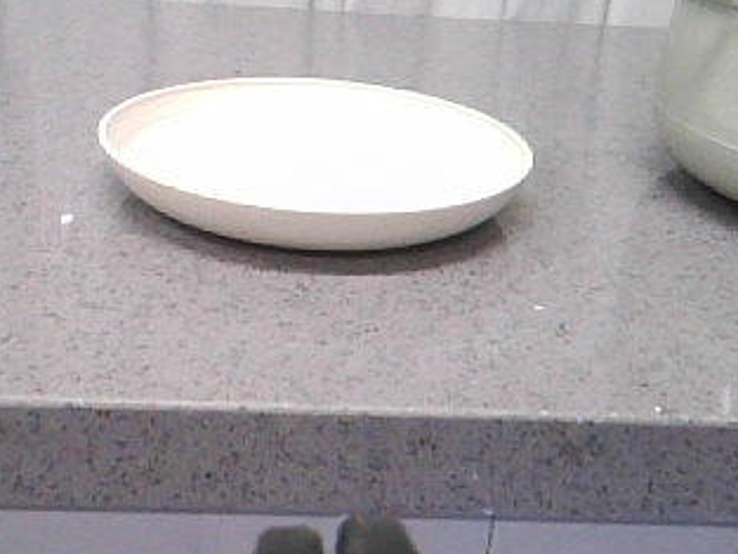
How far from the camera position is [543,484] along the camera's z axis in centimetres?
38.6

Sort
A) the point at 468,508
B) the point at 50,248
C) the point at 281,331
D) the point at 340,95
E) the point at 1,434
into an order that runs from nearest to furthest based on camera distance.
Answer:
the point at 1,434 → the point at 468,508 → the point at 281,331 → the point at 50,248 → the point at 340,95

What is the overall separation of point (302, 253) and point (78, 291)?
9.4cm

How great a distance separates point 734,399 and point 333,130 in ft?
0.896

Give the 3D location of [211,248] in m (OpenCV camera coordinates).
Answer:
(-0.064, -0.011, 0.474)

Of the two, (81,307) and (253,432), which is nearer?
(253,432)

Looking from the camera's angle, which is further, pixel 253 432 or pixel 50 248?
pixel 50 248

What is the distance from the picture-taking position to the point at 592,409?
1.250 feet

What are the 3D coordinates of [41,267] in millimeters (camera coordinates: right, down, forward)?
(-126, -3, 448)

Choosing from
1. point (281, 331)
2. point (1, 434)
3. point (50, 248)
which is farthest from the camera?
point (50, 248)

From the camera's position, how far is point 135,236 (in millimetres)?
482

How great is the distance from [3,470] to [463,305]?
0.585 feet

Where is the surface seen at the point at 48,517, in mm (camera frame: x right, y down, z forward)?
(-100, 75, 361)

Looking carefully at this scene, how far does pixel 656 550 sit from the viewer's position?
1.322 ft

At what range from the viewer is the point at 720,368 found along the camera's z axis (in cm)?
41.5

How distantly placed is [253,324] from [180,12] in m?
0.535

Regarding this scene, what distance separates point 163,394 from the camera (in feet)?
1.200

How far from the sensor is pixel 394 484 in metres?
0.380

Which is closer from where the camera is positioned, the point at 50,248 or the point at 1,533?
the point at 1,533

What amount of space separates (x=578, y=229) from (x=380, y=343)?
6.08 inches

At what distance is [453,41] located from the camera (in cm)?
87.5

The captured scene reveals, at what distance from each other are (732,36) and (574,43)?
38.1 cm

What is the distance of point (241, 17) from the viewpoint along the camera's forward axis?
2.957 ft
